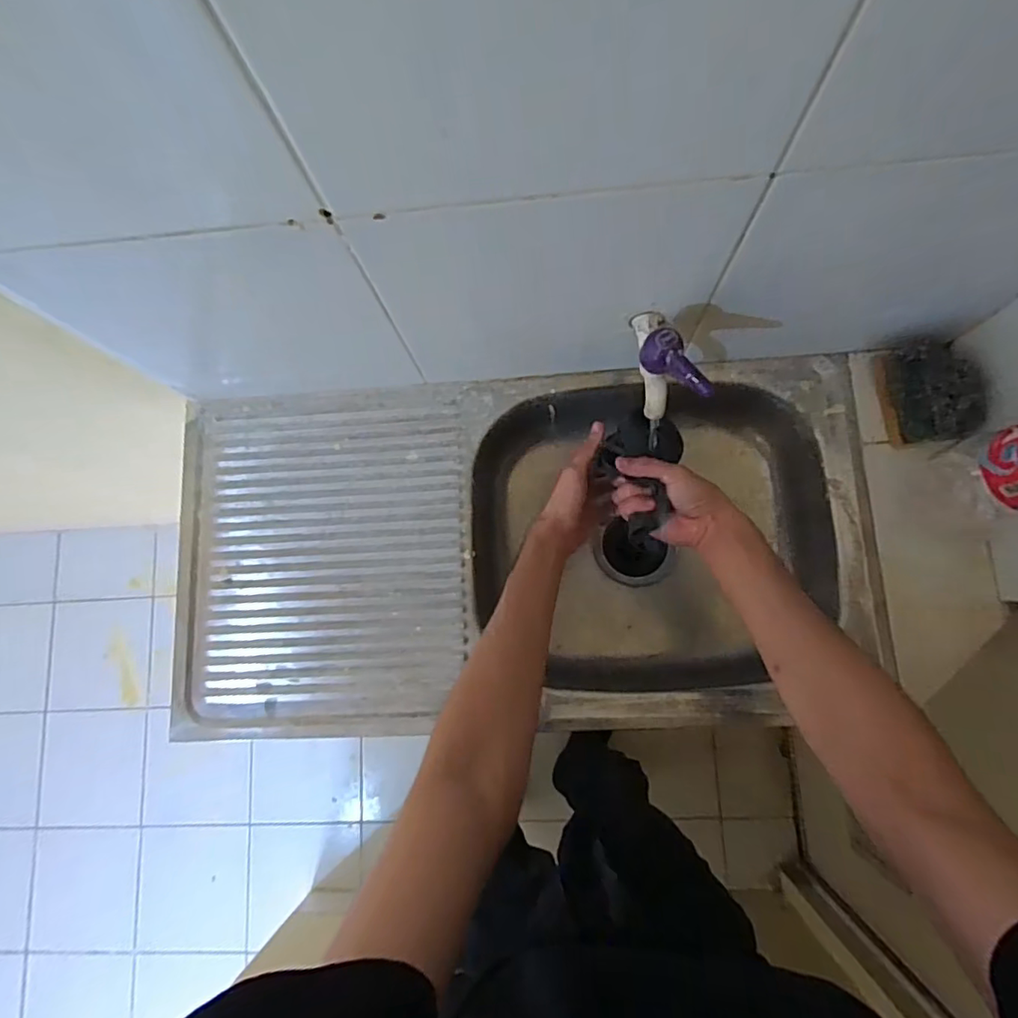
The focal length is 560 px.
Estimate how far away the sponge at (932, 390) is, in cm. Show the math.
Opposite edges: (877, 390), (988, 390)
True span: about 11.8 cm
Span in pixels = 988 - 877 = 111 px
Depth = focal length * true span / span in pixels = 560 * 11.8 / 111 = 59.5 cm
